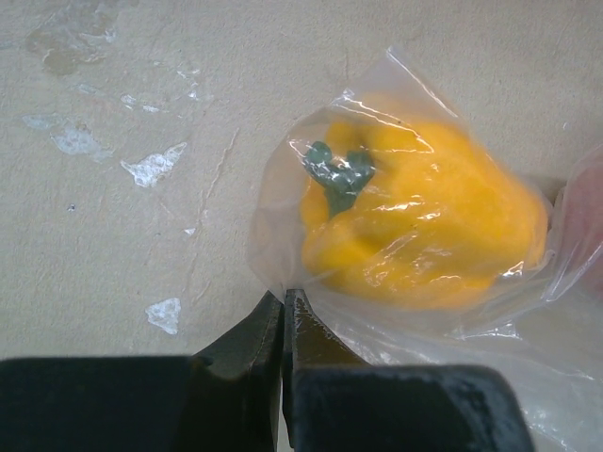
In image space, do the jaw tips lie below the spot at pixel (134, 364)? No.
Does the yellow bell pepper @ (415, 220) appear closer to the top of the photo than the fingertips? Yes.
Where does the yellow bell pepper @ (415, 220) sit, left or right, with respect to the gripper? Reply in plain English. The yellow bell pepper @ (415, 220) lies to the gripper's right.
